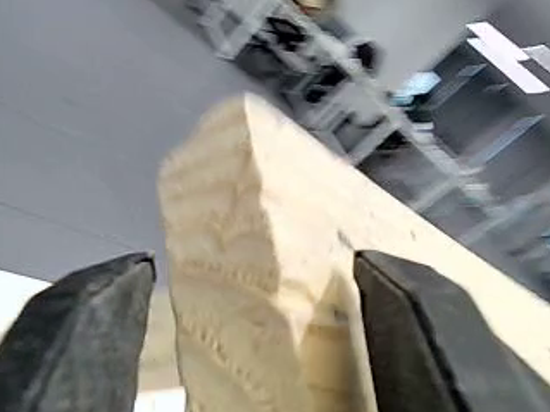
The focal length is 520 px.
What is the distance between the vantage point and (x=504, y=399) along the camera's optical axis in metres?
0.059

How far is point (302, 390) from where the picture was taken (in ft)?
0.259

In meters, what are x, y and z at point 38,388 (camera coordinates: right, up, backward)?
(-0.028, -0.022, -0.060)

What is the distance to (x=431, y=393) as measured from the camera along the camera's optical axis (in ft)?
0.205

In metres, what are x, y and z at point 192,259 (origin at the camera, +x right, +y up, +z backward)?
(-0.018, -0.012, -0.115)

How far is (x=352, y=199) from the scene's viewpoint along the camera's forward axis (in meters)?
0.144

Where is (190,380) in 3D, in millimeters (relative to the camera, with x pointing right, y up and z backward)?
(-17, -34, -99)

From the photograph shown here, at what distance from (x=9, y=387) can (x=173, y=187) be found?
79 mm

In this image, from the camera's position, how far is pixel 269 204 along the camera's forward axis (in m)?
0.105

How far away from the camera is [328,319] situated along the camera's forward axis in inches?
3.61

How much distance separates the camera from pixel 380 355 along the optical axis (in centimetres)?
8.1

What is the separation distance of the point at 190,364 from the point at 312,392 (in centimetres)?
3.1

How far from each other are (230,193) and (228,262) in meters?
0.018

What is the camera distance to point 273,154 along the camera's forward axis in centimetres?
12.2

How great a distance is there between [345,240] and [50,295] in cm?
6.7

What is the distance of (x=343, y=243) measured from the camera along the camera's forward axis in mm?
118
